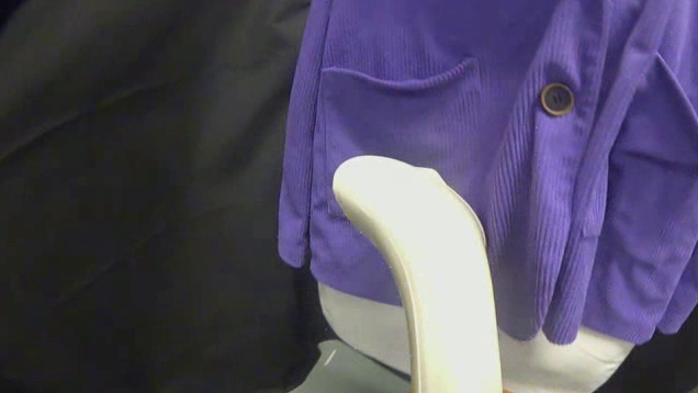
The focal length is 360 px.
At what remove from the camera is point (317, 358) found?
1227mm

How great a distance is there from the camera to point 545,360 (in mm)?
242

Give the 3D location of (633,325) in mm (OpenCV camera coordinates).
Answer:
(219, 115, 200)

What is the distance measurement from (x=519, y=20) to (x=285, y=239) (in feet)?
0.985

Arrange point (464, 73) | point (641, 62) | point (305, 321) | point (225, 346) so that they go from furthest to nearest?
1. point (305, 321)
2. point (225, 346)
3. point (464, 73)
4. point (641, 62)

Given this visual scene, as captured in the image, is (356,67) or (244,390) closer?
(356,67)

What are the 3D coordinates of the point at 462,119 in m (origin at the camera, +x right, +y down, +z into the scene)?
(0.072, -0.060, 0.226)

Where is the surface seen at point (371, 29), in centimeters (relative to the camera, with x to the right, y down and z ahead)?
(0.7, -14.0, 23.8)

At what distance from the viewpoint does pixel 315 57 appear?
0.922 ft

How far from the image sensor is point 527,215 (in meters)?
0.202

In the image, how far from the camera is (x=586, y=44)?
158mm

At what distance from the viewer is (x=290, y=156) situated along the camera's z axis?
0.331 meters

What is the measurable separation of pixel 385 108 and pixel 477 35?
0.086 metres

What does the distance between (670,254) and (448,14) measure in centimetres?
25.0

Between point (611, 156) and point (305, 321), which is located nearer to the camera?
point (611, 156)

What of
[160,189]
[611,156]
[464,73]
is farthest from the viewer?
[160,189]

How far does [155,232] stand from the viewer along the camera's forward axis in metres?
0.712

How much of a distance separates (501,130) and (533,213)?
6.5 centimetres

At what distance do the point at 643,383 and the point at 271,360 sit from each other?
1.012m

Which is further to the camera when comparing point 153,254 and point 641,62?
point 153,254

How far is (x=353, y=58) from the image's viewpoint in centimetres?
25.3

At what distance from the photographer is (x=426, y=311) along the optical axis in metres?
0.107

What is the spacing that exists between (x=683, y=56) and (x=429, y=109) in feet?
0.577
